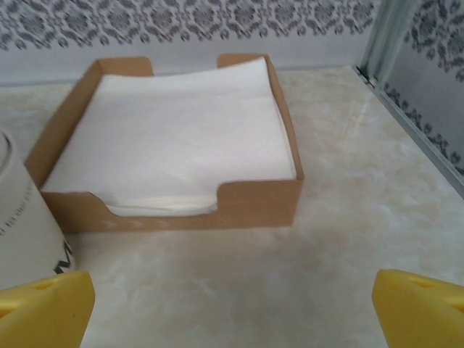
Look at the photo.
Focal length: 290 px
> For the next grasp on the napkin box near (257, 199), shift left or shift right?
Right, that's it.
> What forward advance puts the fingertips level with the napkin box near (257, 199)?
114 mm.
